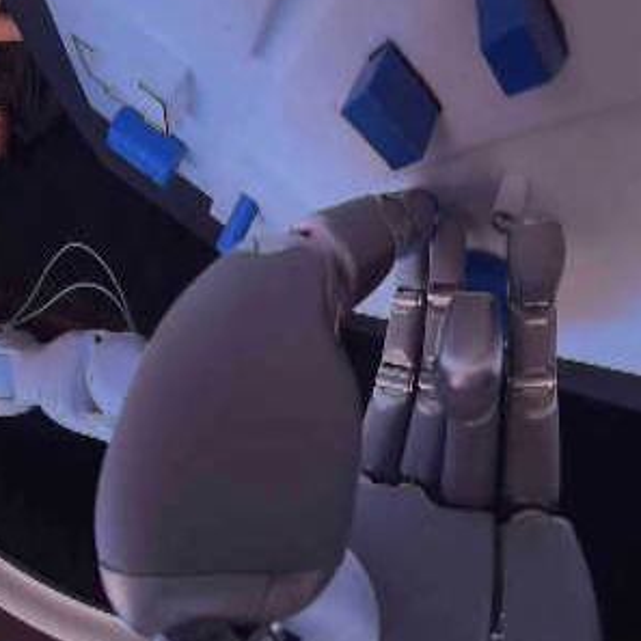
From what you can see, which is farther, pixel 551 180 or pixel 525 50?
pixel 551 180

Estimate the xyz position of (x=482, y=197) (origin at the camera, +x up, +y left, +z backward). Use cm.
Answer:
(3.6, -5.8, -9.2)

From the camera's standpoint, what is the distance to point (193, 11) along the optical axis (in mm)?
77

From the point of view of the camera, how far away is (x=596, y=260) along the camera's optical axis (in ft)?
0.248

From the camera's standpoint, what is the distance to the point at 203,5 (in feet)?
0.237

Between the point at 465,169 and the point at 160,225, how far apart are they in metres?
0.615

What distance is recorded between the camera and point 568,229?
0.075m

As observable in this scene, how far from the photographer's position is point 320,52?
0.075 meters

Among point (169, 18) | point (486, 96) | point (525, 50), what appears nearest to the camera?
point (525, 50)

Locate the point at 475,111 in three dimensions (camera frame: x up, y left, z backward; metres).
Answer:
(0.044, -0.040, -0.062)

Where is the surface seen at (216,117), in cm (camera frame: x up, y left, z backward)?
(8.7, 5.7, -13.8)

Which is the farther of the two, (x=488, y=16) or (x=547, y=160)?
(x=547, y=160)

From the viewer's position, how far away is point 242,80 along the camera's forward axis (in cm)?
10.3

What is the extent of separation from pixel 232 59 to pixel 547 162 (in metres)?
0.114

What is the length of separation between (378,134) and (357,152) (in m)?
0.046

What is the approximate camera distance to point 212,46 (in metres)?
0.090

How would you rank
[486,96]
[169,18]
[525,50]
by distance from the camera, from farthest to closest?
[169,18], [486,96], [525,50]

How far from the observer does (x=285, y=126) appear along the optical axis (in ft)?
0.381

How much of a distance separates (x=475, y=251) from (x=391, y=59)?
0.085 m

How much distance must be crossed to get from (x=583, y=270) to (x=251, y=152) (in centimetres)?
16.8

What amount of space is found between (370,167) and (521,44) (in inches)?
3.34

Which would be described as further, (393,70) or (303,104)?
(303,104)

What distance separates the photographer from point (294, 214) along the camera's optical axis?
7.57 inches
